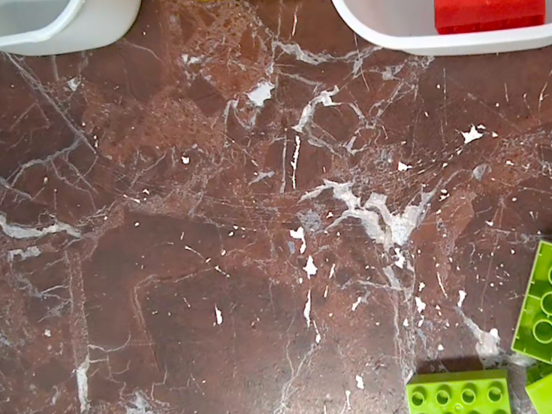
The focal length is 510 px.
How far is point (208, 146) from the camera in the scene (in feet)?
1.327

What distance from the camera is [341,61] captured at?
1.156 ft

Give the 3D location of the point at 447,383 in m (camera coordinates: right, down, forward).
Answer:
(0.107, 0.103, 0.301)

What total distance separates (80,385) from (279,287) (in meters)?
0.199

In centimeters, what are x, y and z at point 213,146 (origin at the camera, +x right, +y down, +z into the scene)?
(-4.2, -4.2, 40.3)

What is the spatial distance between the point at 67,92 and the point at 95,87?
0.096 feet

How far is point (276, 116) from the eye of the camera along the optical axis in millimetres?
377

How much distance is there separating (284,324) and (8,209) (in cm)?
27.2

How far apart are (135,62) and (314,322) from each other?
23.8 centimetres

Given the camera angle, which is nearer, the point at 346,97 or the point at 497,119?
the point at 497,119

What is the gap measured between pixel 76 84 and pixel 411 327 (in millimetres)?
328

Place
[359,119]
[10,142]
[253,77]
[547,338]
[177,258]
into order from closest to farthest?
[547,338], [359,119], [253,77], [177,258], [10,142]

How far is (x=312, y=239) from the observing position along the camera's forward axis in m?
0.364

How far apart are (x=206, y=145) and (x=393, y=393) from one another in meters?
0.218

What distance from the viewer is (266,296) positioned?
0.382 meters

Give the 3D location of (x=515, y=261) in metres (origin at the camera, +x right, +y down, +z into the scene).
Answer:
(0.151, 0.033, 0.297)

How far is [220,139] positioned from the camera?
15.72 inches

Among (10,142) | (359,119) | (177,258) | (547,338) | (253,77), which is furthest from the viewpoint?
(10,142)

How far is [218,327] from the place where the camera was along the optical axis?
0.402 m

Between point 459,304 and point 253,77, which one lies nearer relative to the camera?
point 459,304

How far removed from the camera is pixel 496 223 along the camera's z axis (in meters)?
0.302

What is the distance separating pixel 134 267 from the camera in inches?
17.24

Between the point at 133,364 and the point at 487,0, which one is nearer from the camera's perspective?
the point at 487,0
